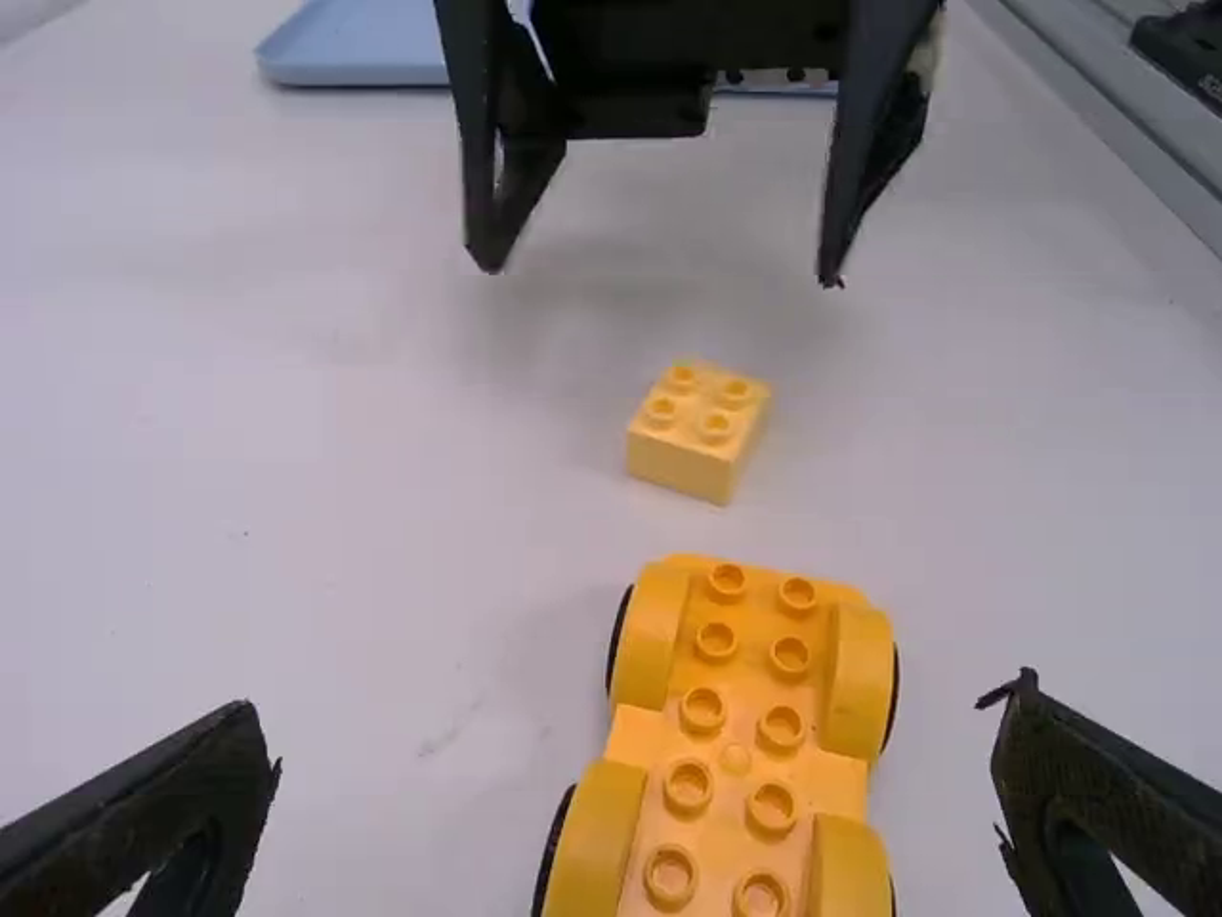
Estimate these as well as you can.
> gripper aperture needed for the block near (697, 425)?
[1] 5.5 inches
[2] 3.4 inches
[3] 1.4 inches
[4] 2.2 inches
[3] 1.4 inches
